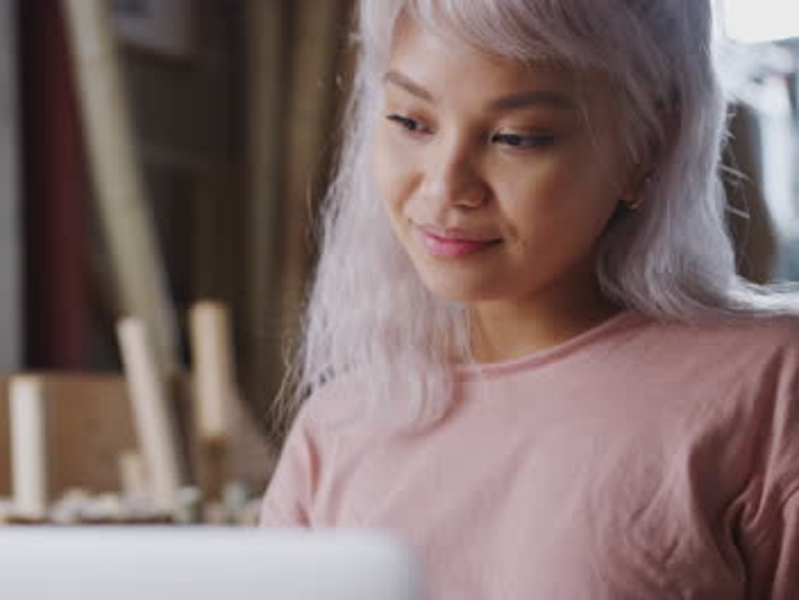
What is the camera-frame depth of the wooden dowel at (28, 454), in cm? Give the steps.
Edge pixels: (26, 374), (29, 517)
Real size parallel to the image plane ≈ 22.0 cm
Size in pixels = √((29 - 26)² + (517 - 374)²) = 143 px
Focal length ≈ 1320 px
Depth = focal length · real size / size in pixels = 1320 · 22.0 / 143 = 203.1 cm
